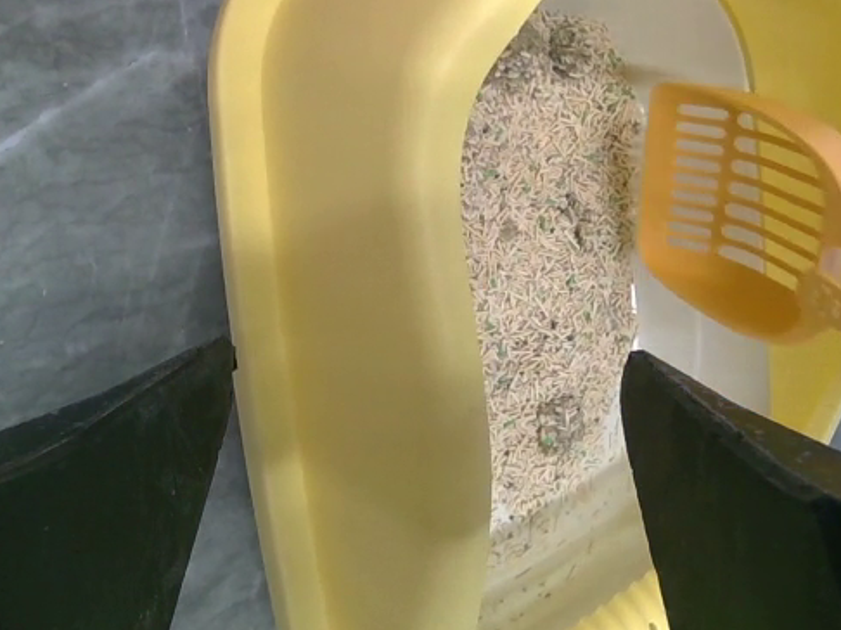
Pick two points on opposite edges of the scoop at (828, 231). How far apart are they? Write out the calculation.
Physical size ≈ 7.5 cm
Edge pixels: (817, 333), (840, 133)
Size in the image = √((840 − 817)² + (333 − 133)²) = 201 px
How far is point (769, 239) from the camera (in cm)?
28.7
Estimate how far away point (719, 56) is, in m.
0.343
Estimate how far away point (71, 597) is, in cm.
8.8
